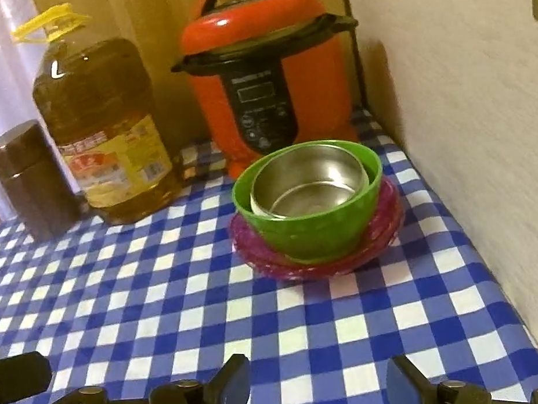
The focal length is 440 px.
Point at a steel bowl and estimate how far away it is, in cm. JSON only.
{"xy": [311, 179], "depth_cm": 46.2}
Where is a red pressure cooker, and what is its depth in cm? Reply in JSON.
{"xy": [262, 59], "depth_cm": 46.1}
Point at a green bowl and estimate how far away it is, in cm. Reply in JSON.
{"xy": [324, 237], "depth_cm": 39.0}
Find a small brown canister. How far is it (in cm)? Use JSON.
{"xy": [24, 161], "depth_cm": 57.5}
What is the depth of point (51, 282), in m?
0.559
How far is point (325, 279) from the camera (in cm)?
44.3
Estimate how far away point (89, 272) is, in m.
0.552
